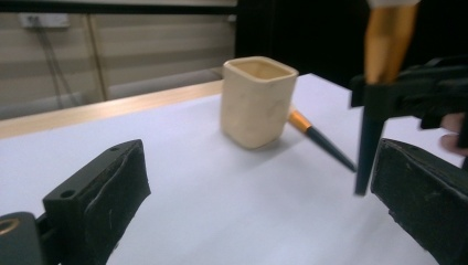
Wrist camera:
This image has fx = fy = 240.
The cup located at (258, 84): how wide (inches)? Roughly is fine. 4 inches
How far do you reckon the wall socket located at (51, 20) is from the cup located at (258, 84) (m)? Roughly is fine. 1.28 meters
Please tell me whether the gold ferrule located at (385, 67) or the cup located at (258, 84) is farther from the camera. The cup
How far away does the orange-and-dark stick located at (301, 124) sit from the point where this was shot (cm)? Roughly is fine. 40 centimeters
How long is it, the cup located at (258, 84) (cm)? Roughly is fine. 14 centimeters
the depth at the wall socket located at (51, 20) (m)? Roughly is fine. 1.10 meters
